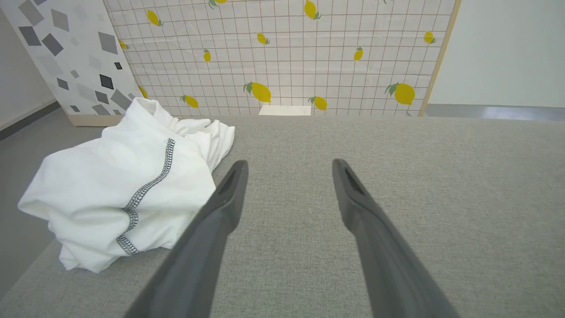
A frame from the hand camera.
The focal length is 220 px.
additional distance point (286,17) beyond point (172,172) = 532 millimetres
additional distance point (67,120) beyond point (219,133) = 988 millimetres
Distance (point (219,133), point (172,172)) = 97 millimetres
Euclidean distance point (125,278) to point (67,120) = 1643 millimetres
